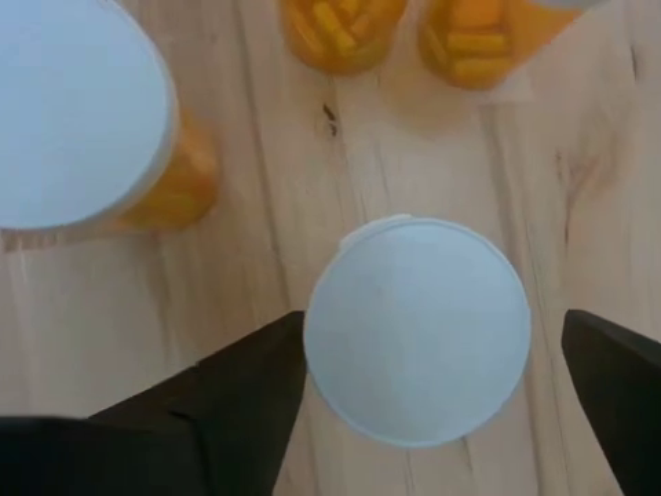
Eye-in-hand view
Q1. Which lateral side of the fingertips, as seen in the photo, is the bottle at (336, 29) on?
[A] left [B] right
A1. [A]

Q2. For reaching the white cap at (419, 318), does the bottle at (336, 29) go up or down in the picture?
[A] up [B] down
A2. [B]

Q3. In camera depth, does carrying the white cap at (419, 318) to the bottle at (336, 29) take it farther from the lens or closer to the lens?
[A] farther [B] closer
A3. [A]

